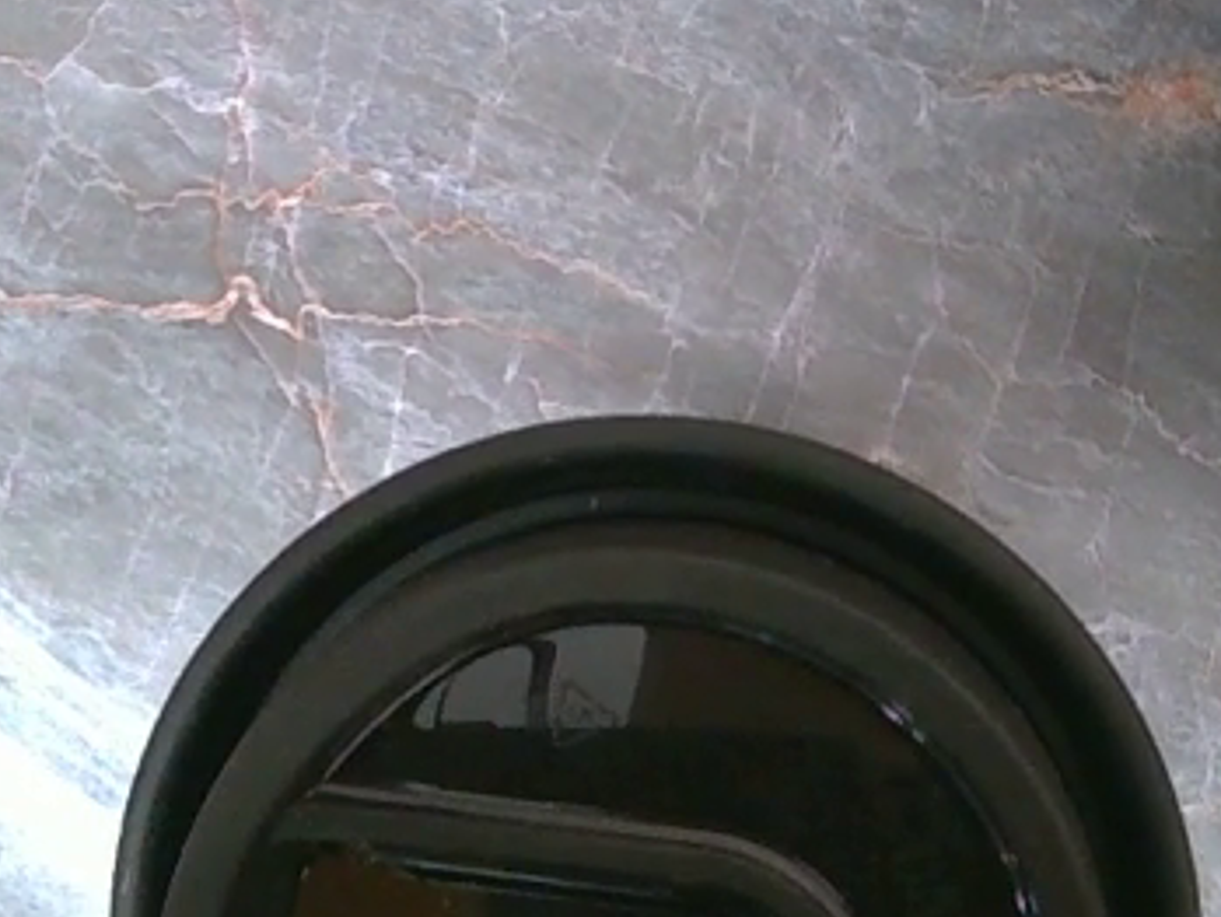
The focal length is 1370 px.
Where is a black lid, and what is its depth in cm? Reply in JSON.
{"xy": [659, 869], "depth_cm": 10.0}
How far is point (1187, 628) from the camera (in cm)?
21.9
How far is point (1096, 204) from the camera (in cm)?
21.6
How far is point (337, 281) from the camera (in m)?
0.219
